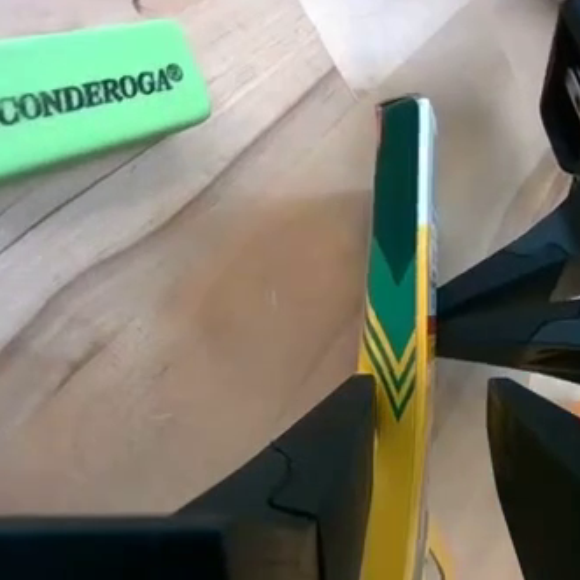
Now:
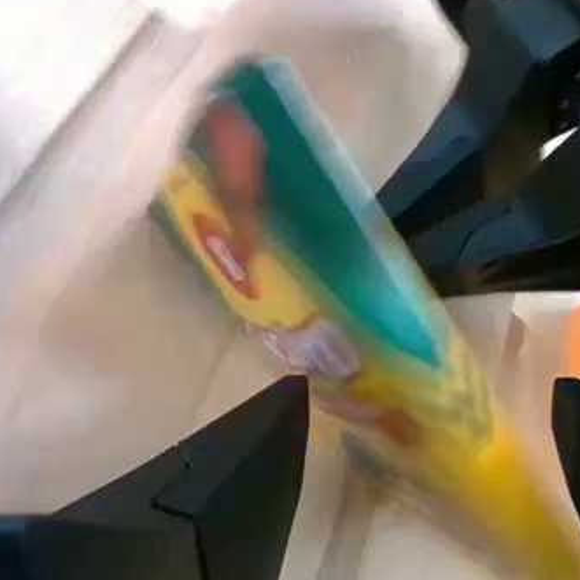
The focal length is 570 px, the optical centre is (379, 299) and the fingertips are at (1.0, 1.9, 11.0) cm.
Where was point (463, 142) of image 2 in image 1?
[556, 249]
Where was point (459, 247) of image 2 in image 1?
[533, 331]
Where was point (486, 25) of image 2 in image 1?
out of view
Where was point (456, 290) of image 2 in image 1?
[512, 361]
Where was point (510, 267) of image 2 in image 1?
[560, 356]
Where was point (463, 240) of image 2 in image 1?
[537, 326]
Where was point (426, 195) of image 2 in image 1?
[516, 281]
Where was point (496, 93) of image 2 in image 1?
out of view
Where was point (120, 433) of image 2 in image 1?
[234, 406]
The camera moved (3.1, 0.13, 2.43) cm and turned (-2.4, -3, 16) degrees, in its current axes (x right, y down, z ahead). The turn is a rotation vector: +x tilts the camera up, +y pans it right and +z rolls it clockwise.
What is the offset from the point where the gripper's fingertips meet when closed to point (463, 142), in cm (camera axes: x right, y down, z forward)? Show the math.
In image 1: (556, 249)
Lens distortion: small
Without the rotation = (556, 249) rotated by (2.4, 3, -16) degrees = (566, 172)
Disparity in x = 566 - 463 = 103 px
Pixels from centre = 566 - 379 = 187 px
Depth = (focal length * move right - pixels from centre * move ahead) / disparity = (570 * 3.1 - 187 * 2.43) / 103 = (1767 - 454.41) / 103 = 1312.59 / 103 = 12.7 cm
Right of the camera = (x - centre x) * depth / focal length = (463 - 379) * 12.7 / 570 = 1.9 cm
Down from the camera = (y - centre y) * depth / focal length = (142 - 299) * 12.7 / 570 = -3.5 cm
Offset = (right, down, depth) - fingertips = (1.9, -3.5, 12.7) - (1.0, 1.9, 11.0) = (0.9, -5.4, 1.7) cm
Between the fingers? no
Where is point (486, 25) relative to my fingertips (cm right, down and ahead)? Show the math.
In image 1: out of view, so can't triangulate
Depth by eye ≈ 13.0 cm
Right of the camera = (x - centre x) * depth / focal length = (486 - 379) * 13.0 / 570 = 2.4 cm
Down from the camera = (y - centre y) * depth / focal length = (25 - 299) * 13.0 / 570 = -6.2 cm
Offset = (right, down, depth) - fingertips = (2.4, -6.2, 13.0) - (1.0, 1.9, 11.0) = (1.4, -8.1, 2.0) cm
Between the fingers? no
